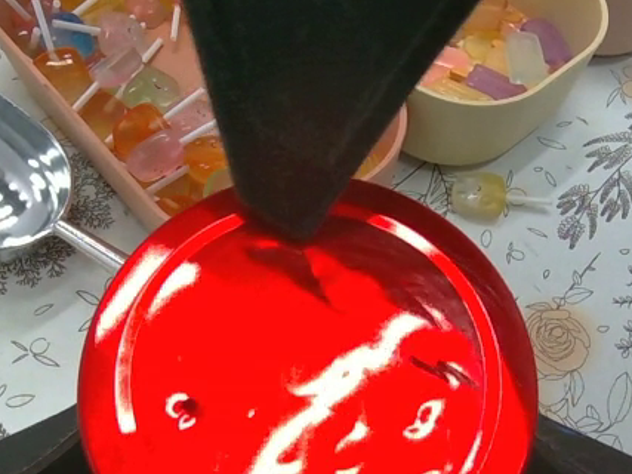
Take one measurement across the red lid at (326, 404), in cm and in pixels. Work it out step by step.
True size: about 6.1 cm
Endpoints: (80, 422), (534, 390)
Size in pixels = sqrt((534 - 80)^2 + (422 - 390)^2) = 455 px
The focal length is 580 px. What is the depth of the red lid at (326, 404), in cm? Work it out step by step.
Depth = focal length * true size / size in pixels = 580 * 6.1 / 455 = 7.8 cm
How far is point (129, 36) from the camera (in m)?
0.26
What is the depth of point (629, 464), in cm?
8.7
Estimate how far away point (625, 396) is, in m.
0.21
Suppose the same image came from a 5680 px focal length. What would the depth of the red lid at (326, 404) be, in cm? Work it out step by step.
Depth = focal length * true size / size in pixels = 5680 * 6.1 / 455 = 76.1 cm
